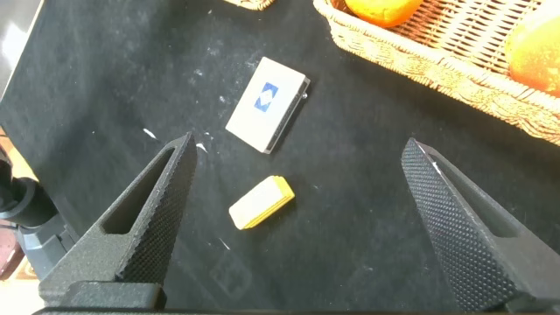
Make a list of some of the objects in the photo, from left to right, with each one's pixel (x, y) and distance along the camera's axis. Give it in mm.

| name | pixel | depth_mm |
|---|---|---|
| yellow and white block | [269, 195] | 297 |
| white box | [275, 90] | 326 |
| wicker basket | [455, 48] | 262 |
| orange fruit | [533, 48] | 198 |

